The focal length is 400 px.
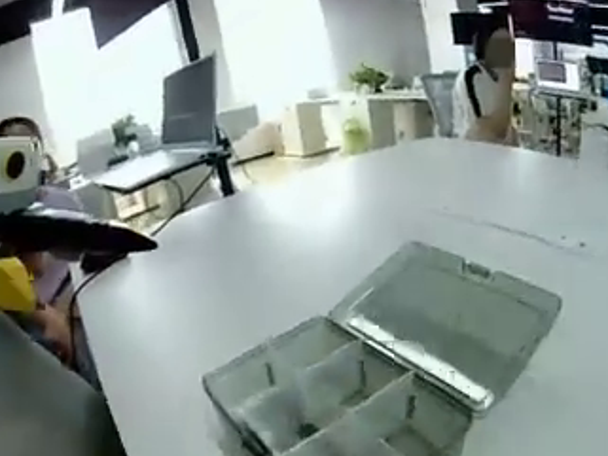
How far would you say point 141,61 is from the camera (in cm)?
357.4

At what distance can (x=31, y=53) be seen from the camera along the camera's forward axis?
10.024 feet

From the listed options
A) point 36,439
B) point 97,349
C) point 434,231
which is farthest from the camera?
point 434,231

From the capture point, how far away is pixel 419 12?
5.311 m

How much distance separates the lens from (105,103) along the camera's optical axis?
11.503ft

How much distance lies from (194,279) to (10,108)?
3.914 m

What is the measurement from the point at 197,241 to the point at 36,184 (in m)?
0.428

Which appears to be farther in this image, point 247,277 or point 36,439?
point 247,277

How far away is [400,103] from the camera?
4093 millimetres

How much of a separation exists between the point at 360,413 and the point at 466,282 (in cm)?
15.6

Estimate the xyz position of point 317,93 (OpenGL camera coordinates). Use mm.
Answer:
(186, 1721, -4891)

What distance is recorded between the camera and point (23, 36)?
2.979m

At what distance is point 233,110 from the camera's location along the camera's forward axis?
2.444 metres

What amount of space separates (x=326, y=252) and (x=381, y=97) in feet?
12.223

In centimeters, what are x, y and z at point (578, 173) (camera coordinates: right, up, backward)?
(69.6, 18.2, -84.7)

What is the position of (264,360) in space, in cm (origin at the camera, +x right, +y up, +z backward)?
(-3.1, -10.5, -30.3)

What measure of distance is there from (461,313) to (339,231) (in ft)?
1.142

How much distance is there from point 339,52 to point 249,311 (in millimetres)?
5117

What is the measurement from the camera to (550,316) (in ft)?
0.817

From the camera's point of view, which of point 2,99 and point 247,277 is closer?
point 247,277

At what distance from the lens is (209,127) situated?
3.150 ft

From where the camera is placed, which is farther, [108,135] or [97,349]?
[108,135]

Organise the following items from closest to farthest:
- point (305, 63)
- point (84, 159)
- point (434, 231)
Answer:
1. point (434, 231)
2. point (84, 159)
3. point (305, 63)
